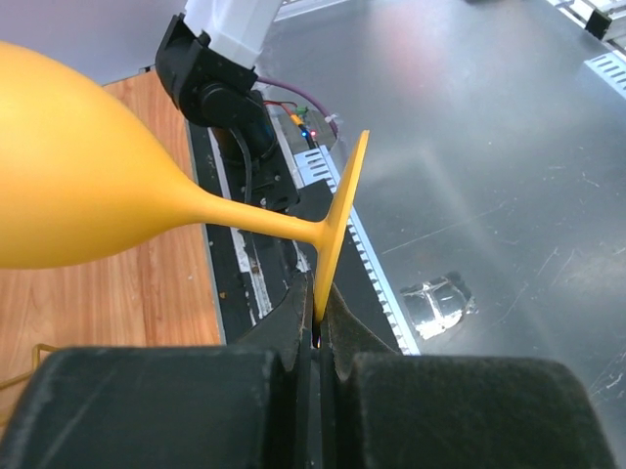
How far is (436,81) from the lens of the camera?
0.478 metres

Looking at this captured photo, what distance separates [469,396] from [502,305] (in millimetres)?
331

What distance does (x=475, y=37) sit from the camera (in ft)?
1.680

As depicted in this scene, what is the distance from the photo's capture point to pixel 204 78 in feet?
1.050

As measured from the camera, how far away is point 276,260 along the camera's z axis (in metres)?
0.378

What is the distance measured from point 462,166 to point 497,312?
0.162 m

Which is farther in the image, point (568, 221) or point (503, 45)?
point (503, 45)

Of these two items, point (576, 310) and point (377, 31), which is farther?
point (377, 31)

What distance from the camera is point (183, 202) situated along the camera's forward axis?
0.422 feet

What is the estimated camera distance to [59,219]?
0.112 m

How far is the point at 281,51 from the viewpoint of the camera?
55.1 centimetres

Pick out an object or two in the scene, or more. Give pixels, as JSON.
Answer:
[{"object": "yellow wine glass", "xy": [88, 195]}]

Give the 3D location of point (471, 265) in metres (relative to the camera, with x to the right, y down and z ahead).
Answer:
(0.140, 0.025, 0.348)

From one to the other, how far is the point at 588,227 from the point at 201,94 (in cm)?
37.0

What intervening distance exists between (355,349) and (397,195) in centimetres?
33.3

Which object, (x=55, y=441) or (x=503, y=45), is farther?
(x=503, y=45)

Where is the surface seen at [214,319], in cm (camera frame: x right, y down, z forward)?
(-9.7, 7.5, 35.4)

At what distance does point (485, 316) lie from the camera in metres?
0.323
